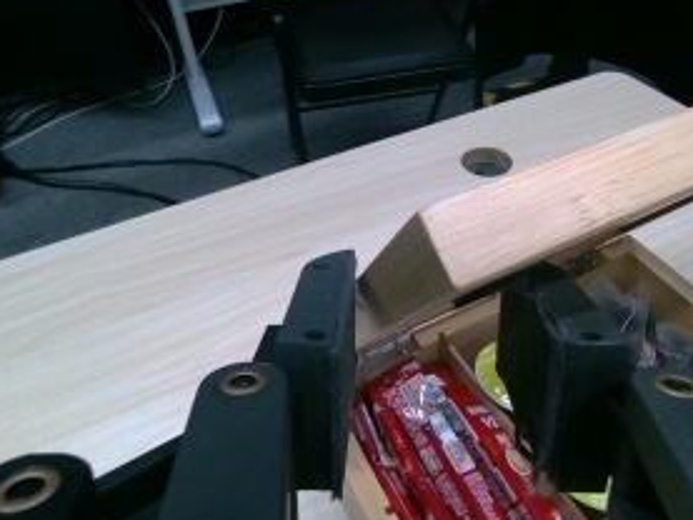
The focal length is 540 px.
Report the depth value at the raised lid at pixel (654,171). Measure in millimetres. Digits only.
88
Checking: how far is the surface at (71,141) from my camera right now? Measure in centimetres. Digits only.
184.2
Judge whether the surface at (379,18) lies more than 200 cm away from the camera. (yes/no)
no
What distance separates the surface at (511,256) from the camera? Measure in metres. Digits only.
0.079
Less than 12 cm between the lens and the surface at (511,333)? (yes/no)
yes
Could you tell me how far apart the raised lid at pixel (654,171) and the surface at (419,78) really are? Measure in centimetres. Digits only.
115.6
